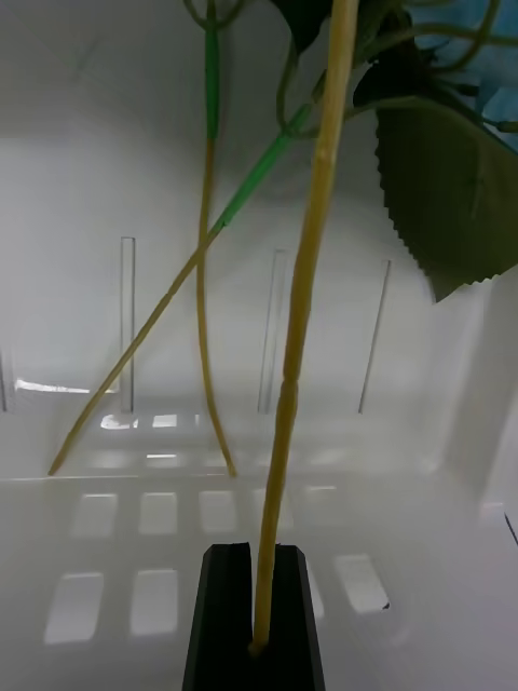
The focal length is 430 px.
Query: Which one is deeper in the image, the spot at (447, 352) or the spot at (84, 588)?
[A] the spot at (447, 352)
[B] the spot at (84, 588)
Result: A
Query: Which one is deeper in the image, the spot at (66, 579) or the spot at (73, 496)?
[A] the spot at (66, 579)
[B] the spot at (73, 496)
Result: B
Query: Which one is deeper in the image, the spot at (214, 43) or the spot at (283, 311)?
[A] the spot at (214, 43)
[B] the spot at (283, 311)
Result: B
Query: Guess how far the spot at (234, 204) is from the lens.
[A] 85 mm
[B] 60 mm
[C] 120 mm
[D] 169 mm
Result: D
Query: How far is the spot at (214, 43) away from the spot at (283, 311)?
[A] 60 mm
[B] 35 mm
[C] 105 mm
Result: C
Query: How far are the spot at (234, 204) and the spot at (447, 352) from each other?
[A] 84 mm
[B] 128 mm
[C] 293 mm
[D] 193 mm
Result: B
